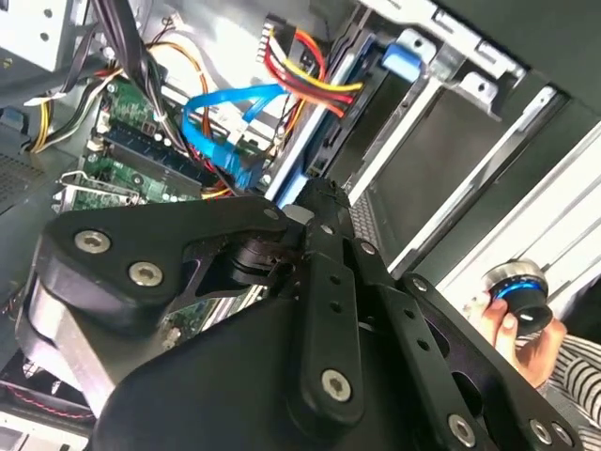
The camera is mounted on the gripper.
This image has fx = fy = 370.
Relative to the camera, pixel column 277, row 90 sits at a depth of 22.2 centimetres.
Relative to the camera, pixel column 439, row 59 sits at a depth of 17.0 centimetres.
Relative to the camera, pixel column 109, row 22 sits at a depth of 20.2 centimetres.
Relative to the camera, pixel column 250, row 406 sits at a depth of 6.0 centimetres.
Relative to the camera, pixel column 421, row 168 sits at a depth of 27.8 centimetres.
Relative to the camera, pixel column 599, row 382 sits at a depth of 63.8 centimetres.
